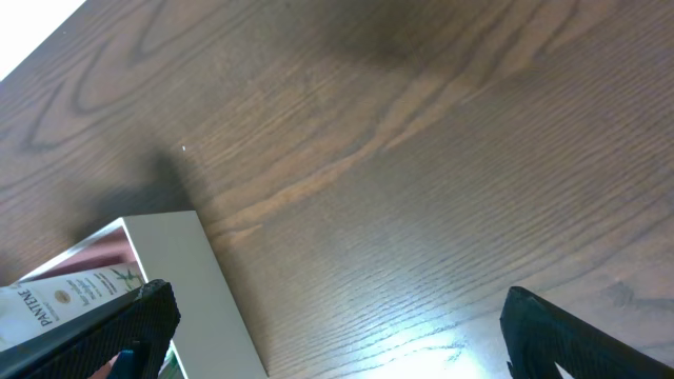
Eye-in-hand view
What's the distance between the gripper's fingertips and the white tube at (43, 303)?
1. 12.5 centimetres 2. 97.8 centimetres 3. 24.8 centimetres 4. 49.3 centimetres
3.
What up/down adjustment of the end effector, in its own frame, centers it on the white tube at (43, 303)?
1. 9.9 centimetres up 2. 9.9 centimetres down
2.
